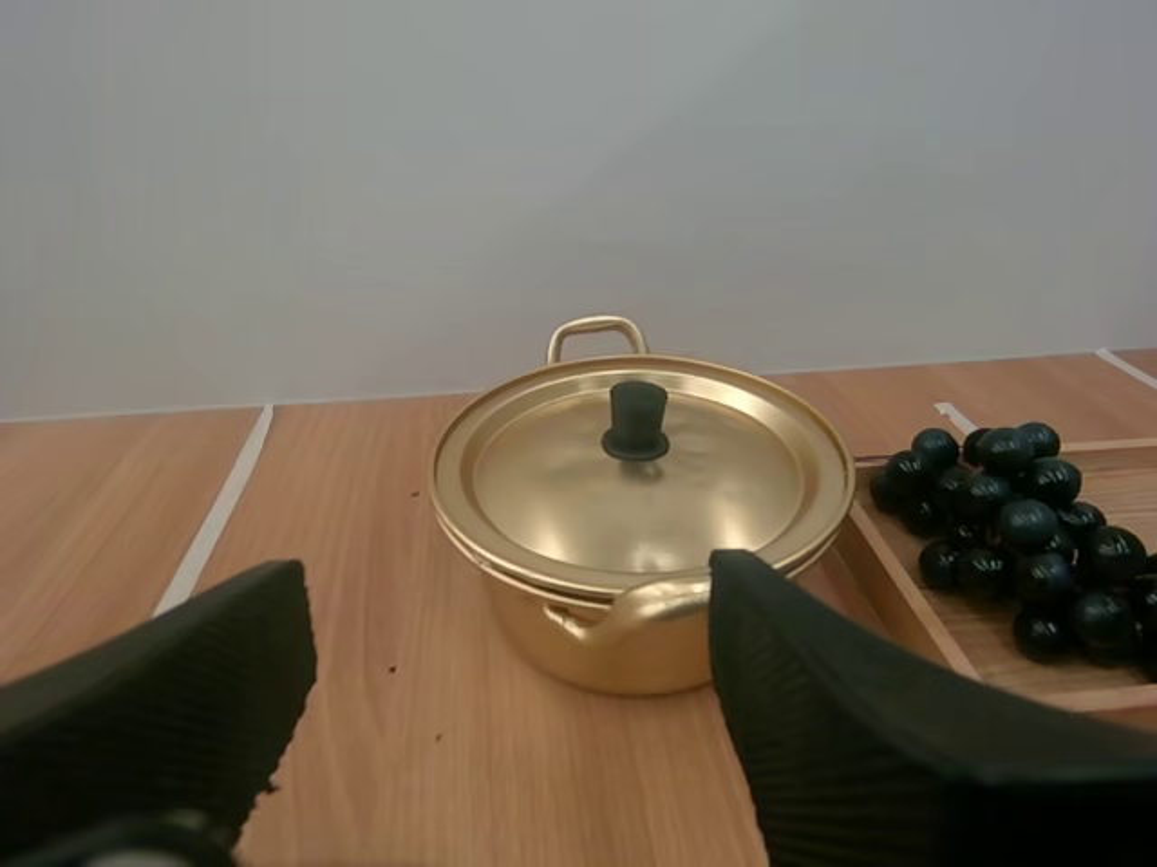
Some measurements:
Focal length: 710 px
Query: I want to know how far the grapes at column 1022, row 531 is from the camera. (Unit: inches) Roughly is fine. Reply in plain English.
Result: That's 11 inches.
Query: Where along the depth axis is the pot at column 615, row 640, counting from the camera, in inches? Roughly is fine. Reply in plain English.
Result: It's about 9 inches away.
Query: The knob at column 633, row 421 is how far from the pot at column 615, row 640, in inches? Roughly is fine. Reply in plain English.
Result: Somewhere around 3 inches.
Query: What's the depth of the lid at column 633, row 484 in this frame, in inches? Roughly is fine. Reply in plain English.
Result: Its depth is about 11 inches.
Query: What's the distance from my viewpoint to the knob at column 633, row 421, in inches? Roughly is fine. Reply in plain English.
Result: The depth is 11 inches.
